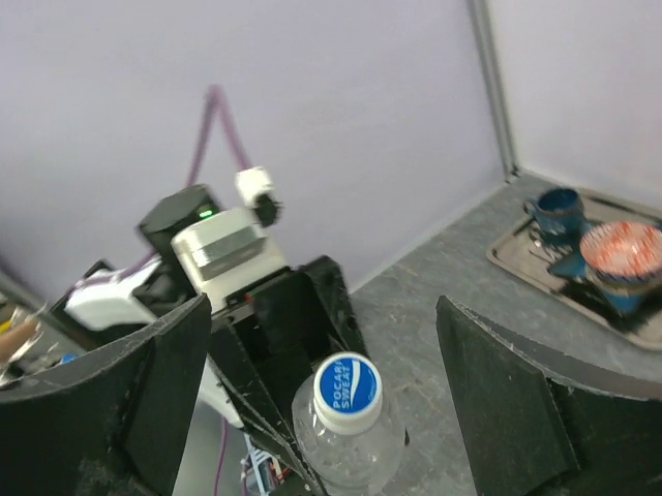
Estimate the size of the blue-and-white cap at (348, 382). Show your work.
Real span: about 3.7 cm
Edge pixels: (348, 352), (348, 434)
Span in pixels = 434 - 352 = 82 px
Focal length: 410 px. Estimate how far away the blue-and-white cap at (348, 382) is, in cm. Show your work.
Distance = focal length * real span / span in pixels = 410 * 3.7 / 82 = 18.5 cm
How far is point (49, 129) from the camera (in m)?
0.629
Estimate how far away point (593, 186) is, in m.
0.840
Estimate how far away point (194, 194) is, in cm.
30.5
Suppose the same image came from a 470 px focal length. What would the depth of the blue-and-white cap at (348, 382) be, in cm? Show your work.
Distance = focal length * real span / span in pixels = 470 * 3.7 / 82 = 21.2 cm
